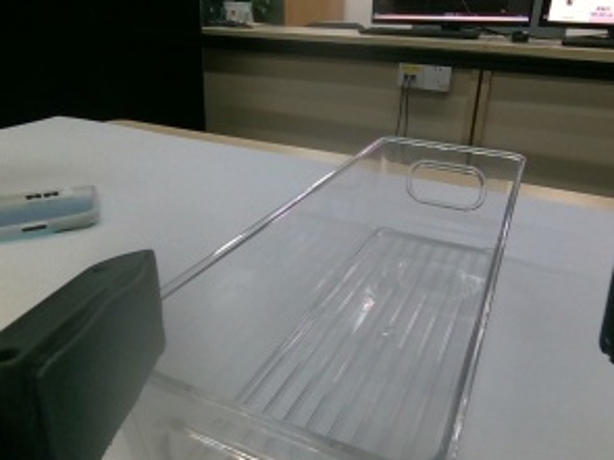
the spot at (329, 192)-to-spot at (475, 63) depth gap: 42 in
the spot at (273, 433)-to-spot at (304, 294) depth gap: 6 in
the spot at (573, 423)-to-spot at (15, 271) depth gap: 5 in
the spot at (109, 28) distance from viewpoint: 45 in
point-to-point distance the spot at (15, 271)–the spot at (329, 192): 8 in
